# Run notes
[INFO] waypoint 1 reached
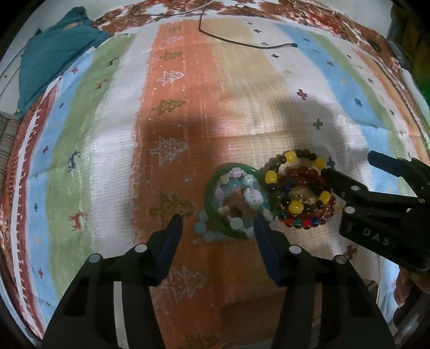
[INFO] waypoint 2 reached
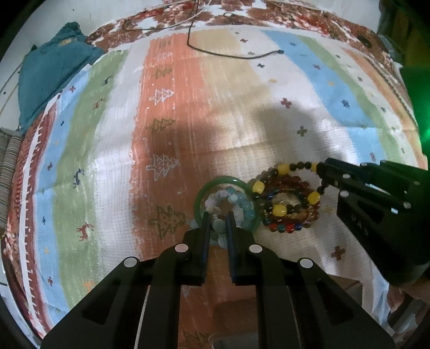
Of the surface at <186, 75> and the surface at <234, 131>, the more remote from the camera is the surface at <186, 75>.
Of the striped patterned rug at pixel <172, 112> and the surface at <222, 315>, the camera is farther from the striped patterned rug at pixel <172, 112>.
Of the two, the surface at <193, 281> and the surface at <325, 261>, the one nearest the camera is the surface at <193, 281>.
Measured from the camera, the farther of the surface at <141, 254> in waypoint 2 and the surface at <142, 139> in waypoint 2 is the surface at <142, 139> in waypoint 2.
